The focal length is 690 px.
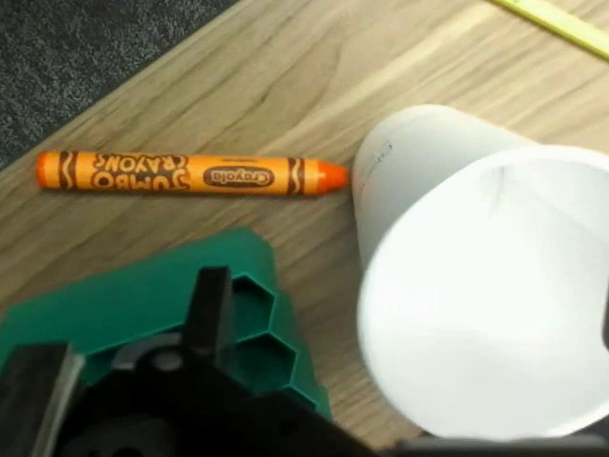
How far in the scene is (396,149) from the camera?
23.4cm

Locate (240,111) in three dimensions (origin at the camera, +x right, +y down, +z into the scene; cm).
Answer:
(-2.6, -4.8, 28.1)

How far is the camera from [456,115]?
0.865ft

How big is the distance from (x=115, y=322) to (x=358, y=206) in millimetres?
98

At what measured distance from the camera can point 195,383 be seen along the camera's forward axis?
0.109 metres

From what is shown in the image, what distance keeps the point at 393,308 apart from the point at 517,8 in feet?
0.488

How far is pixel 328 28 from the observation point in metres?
0.271

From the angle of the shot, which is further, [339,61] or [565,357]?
[339,61]

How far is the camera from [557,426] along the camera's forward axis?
0.193 metres

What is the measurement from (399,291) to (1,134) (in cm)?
98.8

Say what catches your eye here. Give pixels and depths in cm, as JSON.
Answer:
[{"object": "orange crayon", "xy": [186, 175], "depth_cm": 27.0}, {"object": "cup", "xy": [416, 162], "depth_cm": 20.7}, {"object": "green organiser", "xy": [139, 288], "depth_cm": 27.2}]

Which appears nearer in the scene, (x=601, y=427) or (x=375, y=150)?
(x=375, y=150)

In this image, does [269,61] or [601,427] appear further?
[601,427]

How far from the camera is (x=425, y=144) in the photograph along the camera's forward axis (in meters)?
0.219

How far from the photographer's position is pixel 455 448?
9.7 cm

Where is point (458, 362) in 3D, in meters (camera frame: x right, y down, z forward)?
(0.044, 0.039, 0.200)

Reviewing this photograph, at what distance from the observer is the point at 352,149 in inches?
11.52

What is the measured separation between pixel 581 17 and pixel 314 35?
10.9 cm
